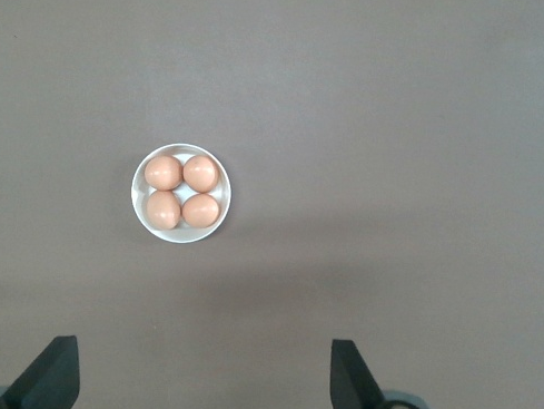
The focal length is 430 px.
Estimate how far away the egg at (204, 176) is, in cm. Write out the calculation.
Physical span ~ 4.4 cm
Opposite edges: (188, 160), (214, 186)
Apparent span = sqrt((214 - 188)**2 + (186 - 160)**2) = 37 px
Depth = focal length * physical span / apparent span = 430 * 4.4 / 37 = 51.1 cm
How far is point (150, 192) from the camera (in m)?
0.54
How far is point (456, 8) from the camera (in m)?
0.53
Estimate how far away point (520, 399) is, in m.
0.58
